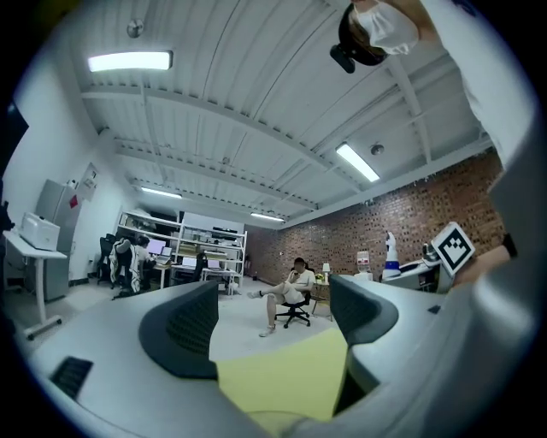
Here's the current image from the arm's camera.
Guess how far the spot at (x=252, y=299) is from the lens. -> Its depth is about 2848 mm.
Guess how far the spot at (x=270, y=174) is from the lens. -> Its depth is about 2681 mm.
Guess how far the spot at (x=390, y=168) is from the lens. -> Its depth is about 2102 mm.
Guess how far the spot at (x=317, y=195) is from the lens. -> Its depth is about 3451 mm.
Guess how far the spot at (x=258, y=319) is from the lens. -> Its depth is about 1872 mm.
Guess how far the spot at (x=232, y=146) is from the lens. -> Its depth is about 1952 mm.
